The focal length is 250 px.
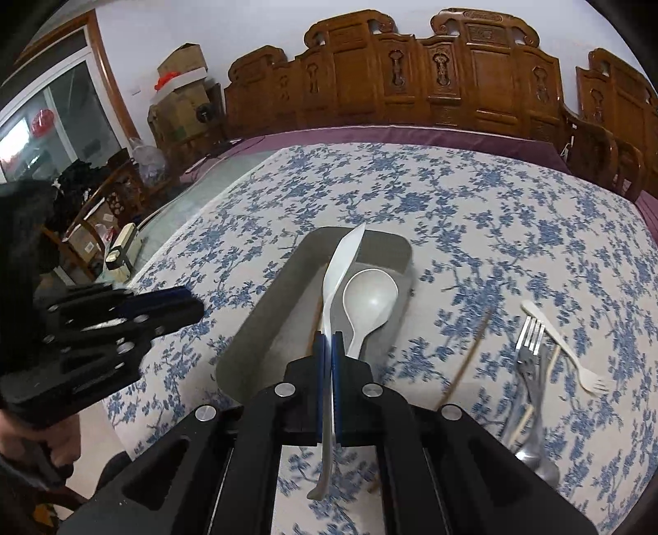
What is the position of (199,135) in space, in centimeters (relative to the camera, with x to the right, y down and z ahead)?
(-92.7, -102.9, 145.5)

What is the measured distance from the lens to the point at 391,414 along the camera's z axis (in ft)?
0.220

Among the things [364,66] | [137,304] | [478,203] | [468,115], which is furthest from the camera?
[364,66]

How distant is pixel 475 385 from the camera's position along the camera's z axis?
0.602 ft

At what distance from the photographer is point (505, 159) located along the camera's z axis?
43.3 centimetres

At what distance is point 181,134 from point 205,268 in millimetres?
1675

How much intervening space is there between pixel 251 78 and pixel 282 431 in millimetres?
1918

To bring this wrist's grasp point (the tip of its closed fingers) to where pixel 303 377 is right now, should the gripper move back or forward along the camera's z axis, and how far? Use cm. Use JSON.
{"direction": "back", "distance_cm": 4.1}

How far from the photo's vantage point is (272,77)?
3.985 ft

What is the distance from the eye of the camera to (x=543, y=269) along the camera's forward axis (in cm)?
23.5

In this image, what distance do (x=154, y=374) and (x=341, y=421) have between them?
12.73 inches

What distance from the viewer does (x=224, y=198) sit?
58.1cm

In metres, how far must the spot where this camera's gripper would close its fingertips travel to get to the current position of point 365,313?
0.122

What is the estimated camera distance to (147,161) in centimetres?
133.7

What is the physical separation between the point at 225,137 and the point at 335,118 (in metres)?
0.953

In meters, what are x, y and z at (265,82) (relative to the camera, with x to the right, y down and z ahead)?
(-0.408, -1.273, 1.256)

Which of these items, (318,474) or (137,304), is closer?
(137,304)

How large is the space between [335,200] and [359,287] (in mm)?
226

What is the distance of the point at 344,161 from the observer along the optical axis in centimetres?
55.3

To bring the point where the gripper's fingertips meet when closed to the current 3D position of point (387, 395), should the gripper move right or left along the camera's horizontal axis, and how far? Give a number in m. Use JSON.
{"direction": "right", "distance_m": 0.019}

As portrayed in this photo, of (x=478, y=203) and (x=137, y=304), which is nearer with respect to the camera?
(x=137, y=304)

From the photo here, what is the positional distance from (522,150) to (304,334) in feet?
3.442

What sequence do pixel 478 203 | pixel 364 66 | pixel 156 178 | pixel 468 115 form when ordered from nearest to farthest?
pixel 478 203
pixel 468 115
pixel 364 66
pixel 156 178

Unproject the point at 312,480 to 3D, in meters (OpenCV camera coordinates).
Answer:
(-0.013, 0.169, 0.162)

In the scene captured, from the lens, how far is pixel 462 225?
0.320m

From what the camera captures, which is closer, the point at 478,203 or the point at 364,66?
the point at 478,203

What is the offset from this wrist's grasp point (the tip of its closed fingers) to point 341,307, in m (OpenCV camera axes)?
(0.013, -0.006, 0.130)
